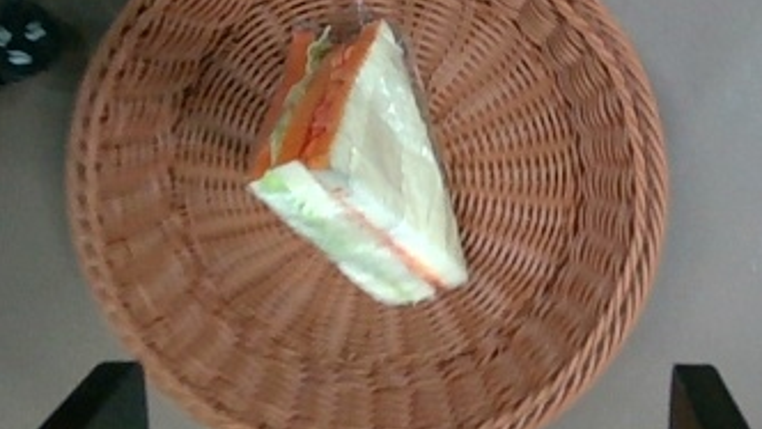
Does a forward translation of 10 cm leave the gripper's fingertips short of the point level with the sandwich seen at (x=356, y=173)? True or false? True.
Tell me if the gripper is on the right or left side of the sandwich seen at (x=356, y=173) as shown in the photo. right
On which side of the gripper's jaws does the round reddish-brown wicker basket seen at (x=554, y=219) appear in the photo, left or right? right
